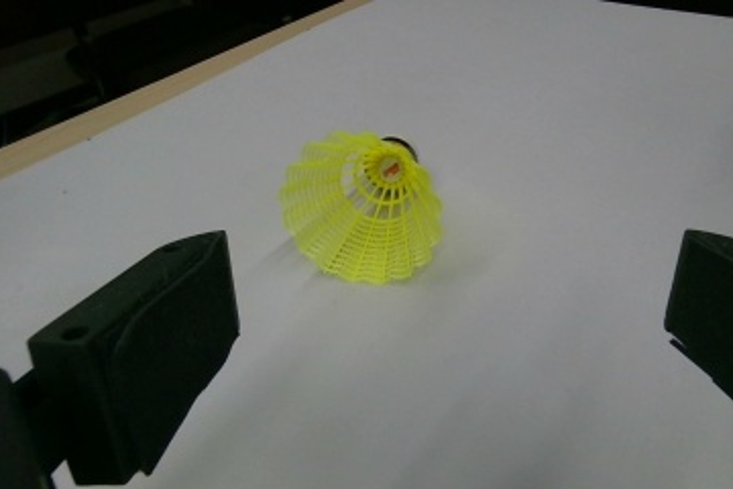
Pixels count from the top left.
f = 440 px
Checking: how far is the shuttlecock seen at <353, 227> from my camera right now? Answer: Maybe 202 millimeters.
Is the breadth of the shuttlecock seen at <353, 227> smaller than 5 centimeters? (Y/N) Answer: N
